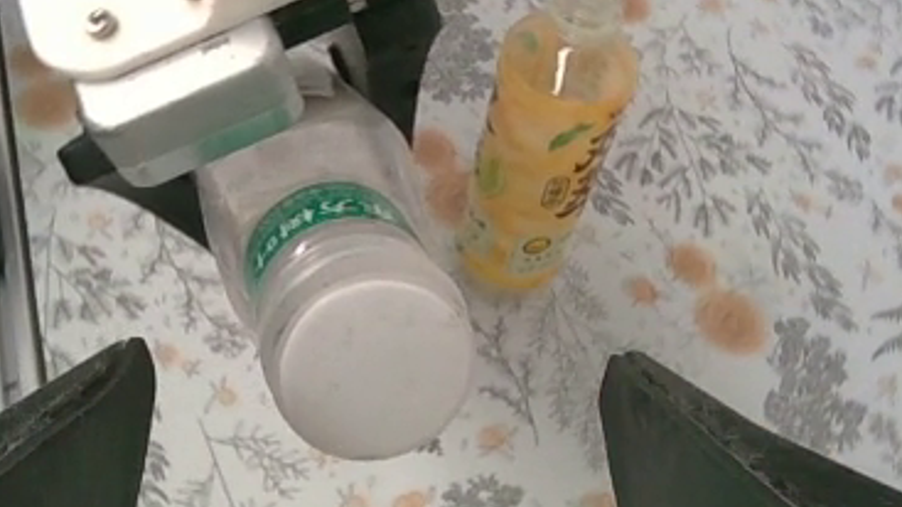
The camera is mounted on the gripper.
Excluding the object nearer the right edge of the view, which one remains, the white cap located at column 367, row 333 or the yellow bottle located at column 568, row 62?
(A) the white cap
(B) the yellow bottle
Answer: (A)
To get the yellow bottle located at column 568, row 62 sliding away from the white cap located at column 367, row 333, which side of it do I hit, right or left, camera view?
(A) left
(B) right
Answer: (A)
